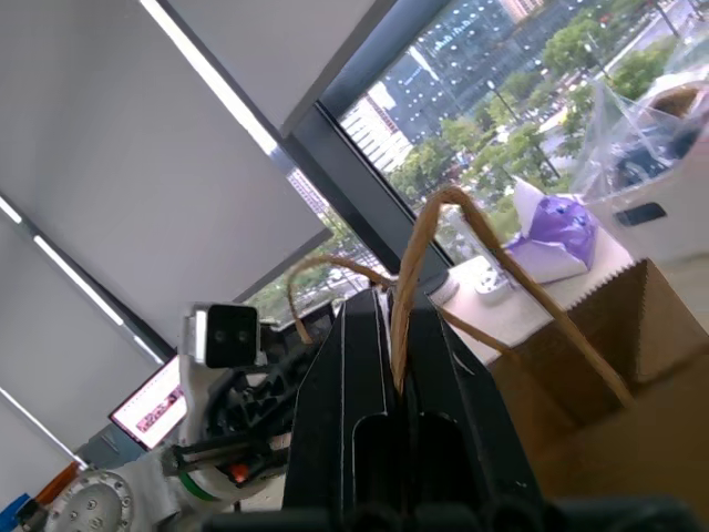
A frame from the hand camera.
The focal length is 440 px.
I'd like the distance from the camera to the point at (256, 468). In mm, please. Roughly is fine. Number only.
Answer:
223
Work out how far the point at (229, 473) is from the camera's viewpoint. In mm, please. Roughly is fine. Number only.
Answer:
228
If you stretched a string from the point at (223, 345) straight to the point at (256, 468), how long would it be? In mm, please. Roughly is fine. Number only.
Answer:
71
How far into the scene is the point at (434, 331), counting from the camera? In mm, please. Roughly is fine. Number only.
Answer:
73
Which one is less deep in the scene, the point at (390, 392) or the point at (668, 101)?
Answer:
point at (390, 392)
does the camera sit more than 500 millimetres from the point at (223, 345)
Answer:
No
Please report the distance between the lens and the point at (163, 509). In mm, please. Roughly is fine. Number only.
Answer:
260
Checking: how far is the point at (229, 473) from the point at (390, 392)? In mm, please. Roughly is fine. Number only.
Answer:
199
